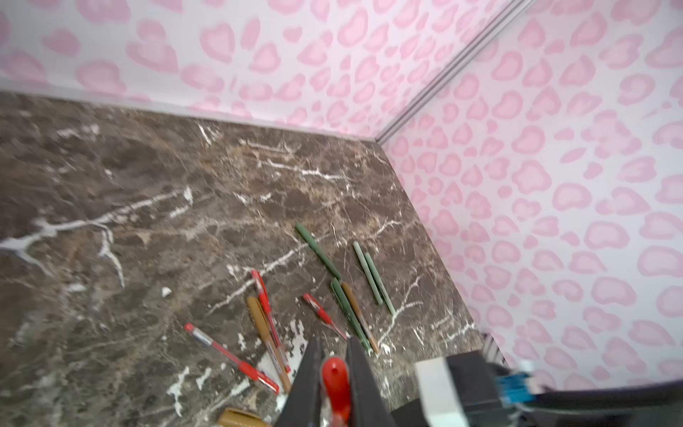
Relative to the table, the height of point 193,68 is 0.066 m.
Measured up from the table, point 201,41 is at 0.114 m.
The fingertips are 0.287 m off the table.
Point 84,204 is 0.000 m above the table.
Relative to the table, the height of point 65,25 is 0.078 m.
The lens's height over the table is 0.373 m.
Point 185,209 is 0.000 m above the table.
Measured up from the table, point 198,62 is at 0.078 m.
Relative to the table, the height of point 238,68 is 0.090 m.
